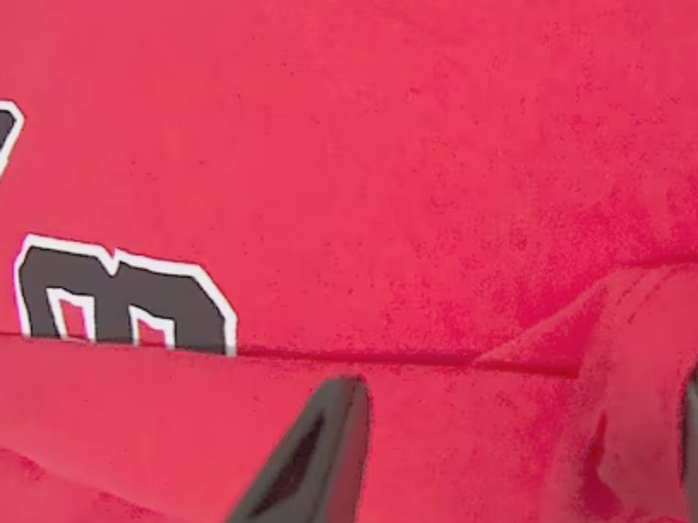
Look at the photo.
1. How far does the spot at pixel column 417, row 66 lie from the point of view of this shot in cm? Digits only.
16.2
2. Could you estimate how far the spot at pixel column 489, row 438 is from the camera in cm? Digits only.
14.4
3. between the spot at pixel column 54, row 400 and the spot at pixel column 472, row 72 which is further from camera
spot at pixel column 54, row 400
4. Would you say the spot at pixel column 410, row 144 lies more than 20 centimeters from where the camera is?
no
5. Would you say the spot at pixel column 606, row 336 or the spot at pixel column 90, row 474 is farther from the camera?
spot at pixel column 90, row 474
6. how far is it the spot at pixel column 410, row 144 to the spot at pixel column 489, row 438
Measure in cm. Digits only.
5.8
